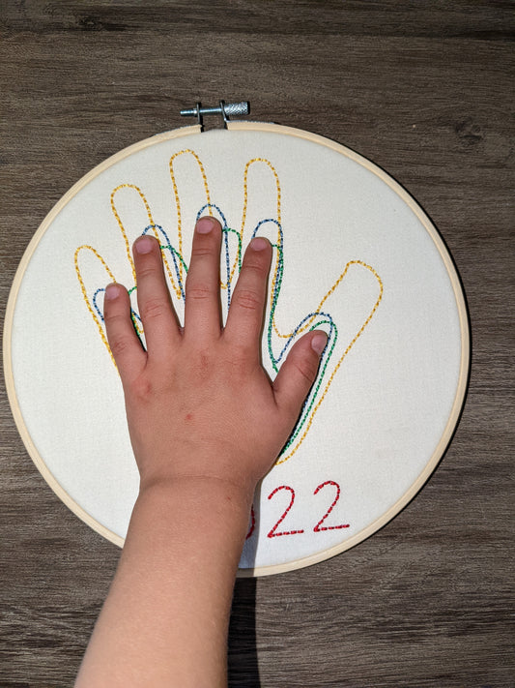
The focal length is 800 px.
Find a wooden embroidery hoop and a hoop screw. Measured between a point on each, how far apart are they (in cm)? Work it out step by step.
Wooden embroidery hoop: pixel (317, 141), depth: about 36.4 cm
Hoop screw: pixel (218, 110), depth: about 37.5 cm
Gap in the image plane: about 4.9 cm
Depth gap = 37.5 - 36.4 = 1.1 cm
Distance = sqrt(gap in the image plane^2 + depth gap^2) = sqrt(4.9^2 + 1.1^2) = 5.0 cm
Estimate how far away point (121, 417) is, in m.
0.359
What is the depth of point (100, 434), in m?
0.359
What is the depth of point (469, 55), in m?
0.426
